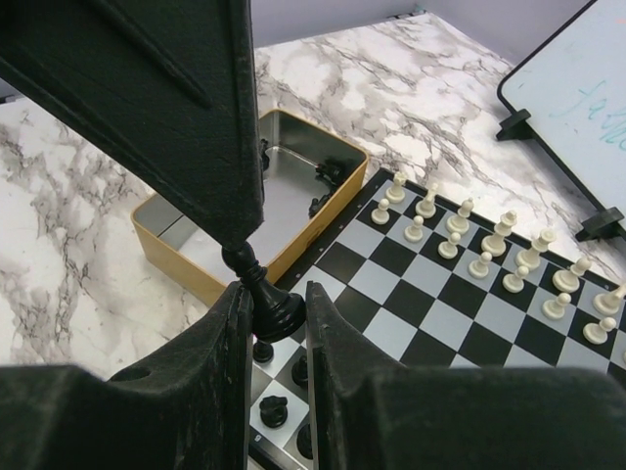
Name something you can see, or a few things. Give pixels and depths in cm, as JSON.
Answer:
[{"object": "tan wooden box", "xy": [171, 250], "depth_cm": 30.9}]

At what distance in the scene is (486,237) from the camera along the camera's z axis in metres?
0.375

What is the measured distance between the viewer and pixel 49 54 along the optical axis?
0.085 m

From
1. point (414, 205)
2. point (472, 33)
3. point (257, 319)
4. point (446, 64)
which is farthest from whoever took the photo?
point (472, 33)

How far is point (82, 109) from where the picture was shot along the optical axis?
90mm

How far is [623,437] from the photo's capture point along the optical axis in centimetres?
3.2

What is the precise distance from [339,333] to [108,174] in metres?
0.396

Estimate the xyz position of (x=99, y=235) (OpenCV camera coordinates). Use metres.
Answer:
(-0.192, 0.001, 0.372)

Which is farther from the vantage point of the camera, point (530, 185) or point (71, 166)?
point (530, 185)

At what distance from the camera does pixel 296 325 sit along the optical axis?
13.4cm

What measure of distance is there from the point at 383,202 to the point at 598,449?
34.4 cm

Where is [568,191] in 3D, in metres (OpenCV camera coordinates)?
(0.269, -0.046, 0.456)

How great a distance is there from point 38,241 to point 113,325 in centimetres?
11.7

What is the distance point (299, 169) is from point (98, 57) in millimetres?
355

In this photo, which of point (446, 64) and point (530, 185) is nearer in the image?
point (530, 185)

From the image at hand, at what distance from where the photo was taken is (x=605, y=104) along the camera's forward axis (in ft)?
1.410

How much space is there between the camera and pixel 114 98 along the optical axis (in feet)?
0.302

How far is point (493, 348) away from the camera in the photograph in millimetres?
317
